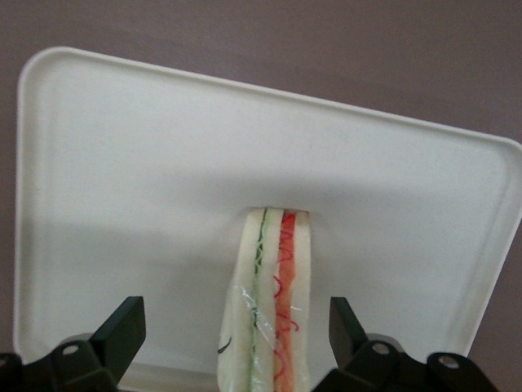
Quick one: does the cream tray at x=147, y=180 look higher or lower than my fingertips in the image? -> In the image, the cream tray at x=147, y=180 appears higher than the fingertips.
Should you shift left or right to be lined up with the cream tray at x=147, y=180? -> It's left for the cream tray at x=147, y=180.
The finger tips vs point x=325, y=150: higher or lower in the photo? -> In the photo, the finger tips appear lower than point x=325, y=150.
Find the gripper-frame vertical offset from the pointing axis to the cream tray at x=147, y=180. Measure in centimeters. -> Shift 5.4 centimeters up.
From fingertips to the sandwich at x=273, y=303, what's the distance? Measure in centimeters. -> roughly 3.5 centimeters
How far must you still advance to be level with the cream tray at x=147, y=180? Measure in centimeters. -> Roughly 8.4 centimeters.
